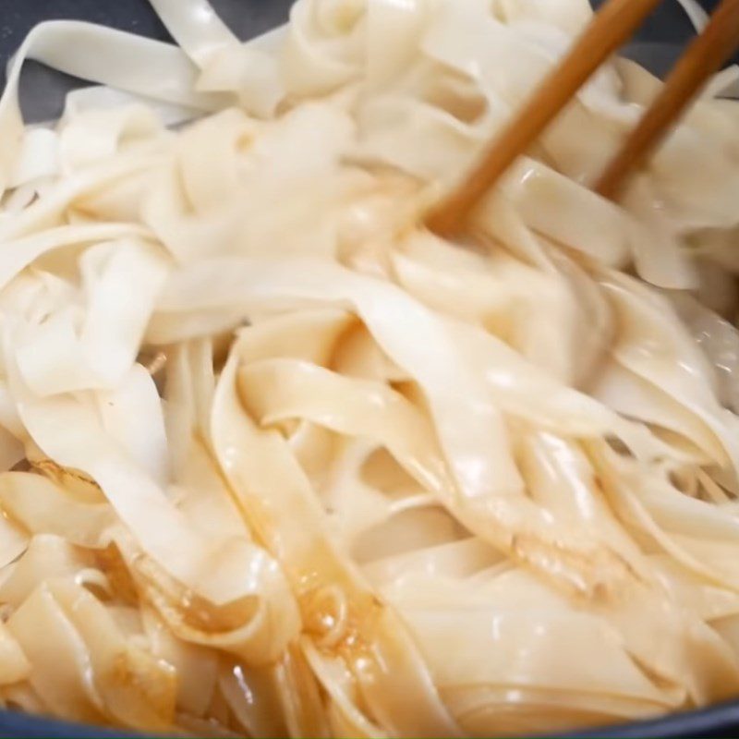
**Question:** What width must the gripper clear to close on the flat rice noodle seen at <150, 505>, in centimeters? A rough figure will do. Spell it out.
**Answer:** One centimetre

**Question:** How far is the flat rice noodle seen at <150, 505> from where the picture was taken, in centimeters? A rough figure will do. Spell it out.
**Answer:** Twenty-nine centimetres

